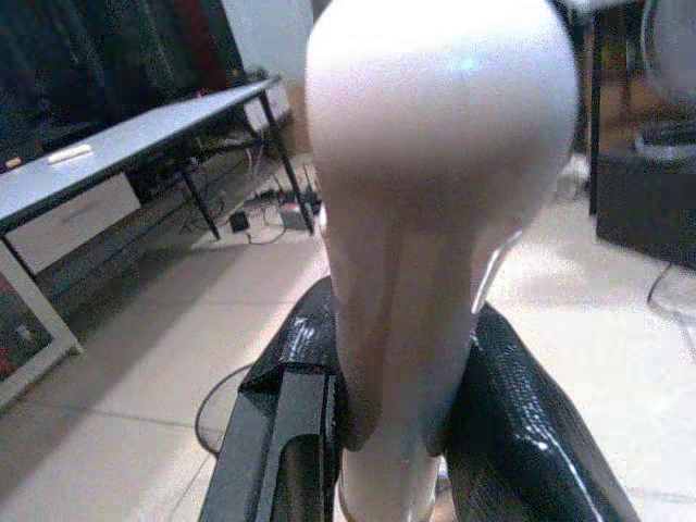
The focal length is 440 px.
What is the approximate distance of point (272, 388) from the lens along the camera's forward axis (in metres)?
0.06

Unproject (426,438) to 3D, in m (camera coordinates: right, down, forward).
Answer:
(0.012, 0.028, 0.070)

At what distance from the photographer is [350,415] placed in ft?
0.22

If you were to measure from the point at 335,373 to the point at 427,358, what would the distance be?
13 millimetres

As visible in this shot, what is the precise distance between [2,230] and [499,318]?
39.77 inches

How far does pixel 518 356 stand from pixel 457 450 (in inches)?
0.64

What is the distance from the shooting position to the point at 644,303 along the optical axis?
1042mm

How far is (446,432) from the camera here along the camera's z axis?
0.230 ft

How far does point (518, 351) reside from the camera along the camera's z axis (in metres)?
0.06

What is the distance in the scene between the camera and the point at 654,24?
93.3 centimetres

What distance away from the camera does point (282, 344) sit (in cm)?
7.3

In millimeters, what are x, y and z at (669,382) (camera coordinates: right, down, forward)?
(639, 242, 877)

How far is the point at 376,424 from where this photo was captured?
2.62 inches

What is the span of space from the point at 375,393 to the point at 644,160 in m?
1.24

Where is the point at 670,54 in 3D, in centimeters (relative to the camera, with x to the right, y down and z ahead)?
(68.9, -44.6, 94.2)

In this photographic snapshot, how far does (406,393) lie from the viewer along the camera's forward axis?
6.1cm
